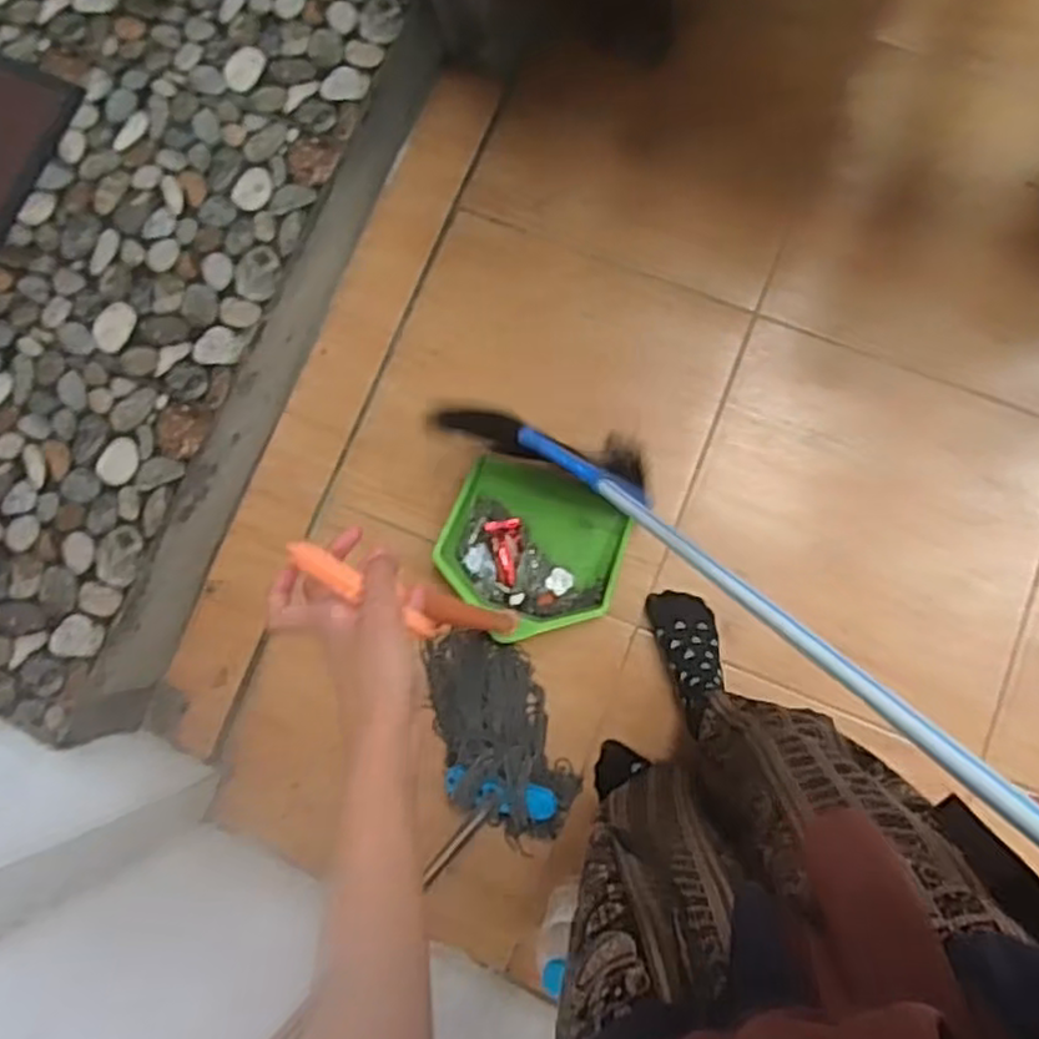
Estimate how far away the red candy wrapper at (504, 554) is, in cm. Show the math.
Opposite edges: (510, 517), (510, 590)
Real size ≈ 10.5 cm
Size in pixels = 590 - 517 = 73 px
Focal length ≈ 830 px
Distance = focal length * real size / size in pixels = 830 * 10.5 / 73 = 119.4 cm
